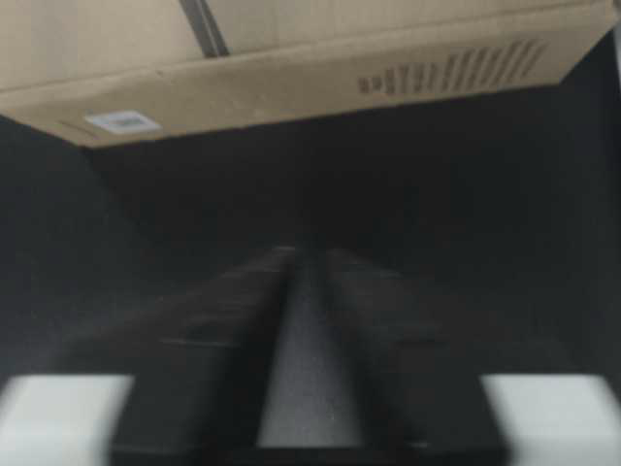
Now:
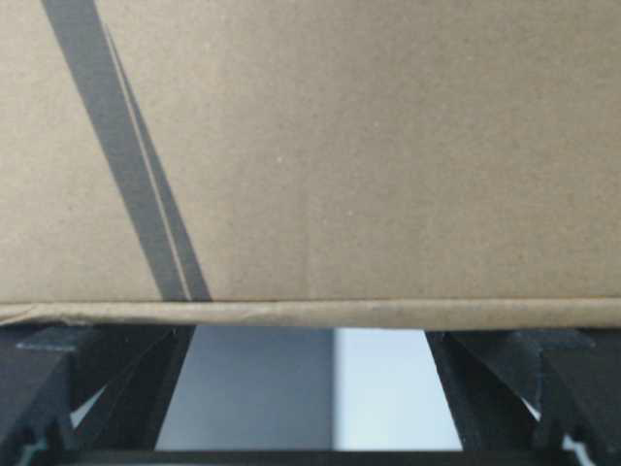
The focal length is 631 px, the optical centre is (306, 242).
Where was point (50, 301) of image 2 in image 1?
moved
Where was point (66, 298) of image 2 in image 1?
moved
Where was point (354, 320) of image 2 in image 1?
moved
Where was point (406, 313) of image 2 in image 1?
moved
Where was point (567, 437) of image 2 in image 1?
on the gripper
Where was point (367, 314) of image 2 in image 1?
moved
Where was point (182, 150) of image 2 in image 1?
out of view
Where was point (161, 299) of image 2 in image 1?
moved
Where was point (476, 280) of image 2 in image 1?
moved
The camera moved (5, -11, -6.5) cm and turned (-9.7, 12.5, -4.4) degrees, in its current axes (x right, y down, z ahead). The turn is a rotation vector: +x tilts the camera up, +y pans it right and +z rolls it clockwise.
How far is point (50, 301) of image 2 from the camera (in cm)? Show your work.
In image 1: it moved, so can't triangulate
Depth by eye ≈ 9.5 cm
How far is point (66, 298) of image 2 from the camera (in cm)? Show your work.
In image 1: it moved, so can't triangulate
Depth by eye ≈ 9.5 cm
